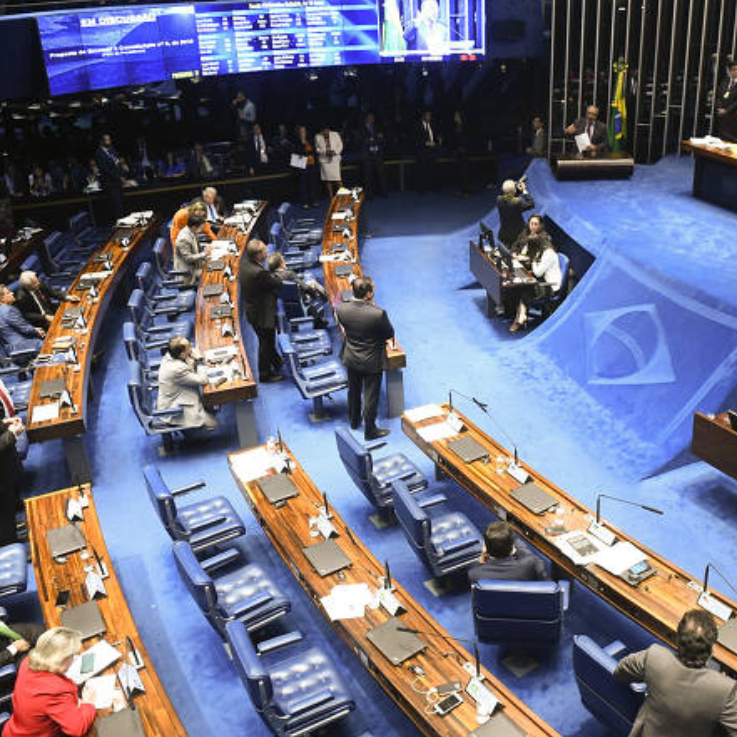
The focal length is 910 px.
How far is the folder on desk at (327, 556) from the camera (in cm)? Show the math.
Endpoints: (309, 564), (343, 550)
True span ~ 25.9 cm
Span in the image = sqrt((343 - 309)**2 + (564 - 550)**2) = 37 px
Depth = focal length * true span / span in the image = 910 * 25.9 / 37 = 637.0 cm
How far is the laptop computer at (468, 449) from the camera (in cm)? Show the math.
Endpoints: (455, 438), (484, 463)
True span ~ 32.9 cm
Span in the image = sqrt((484 - 455)**2 + (463 - 438)**2) = 38 px
Depth = focal length * true span / span in the image = 910 * 32.9 / 38 = 787.9 cm
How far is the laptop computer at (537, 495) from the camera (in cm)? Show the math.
Endpoints: (518, 486), (550, 510)
True span ~ 31.1 cm
Span in the image = sqrt((550 - 518)**2 + (510 - 486)**2) = 40 px
Depth = focal length * true span / span in the image = 910 * 31.1 / 40 = 707.5 cm
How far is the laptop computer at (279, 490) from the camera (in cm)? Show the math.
Endpoints: (265, 474), (284, 505)
True span ~ 28.4 cm
Span in the image = sqrt((284 - 265)**2 + (505 - 474)**2) = 36 px
Depth = focal length * true span / span in the image = 910 * 28.4 / 36 = 717.9 cm
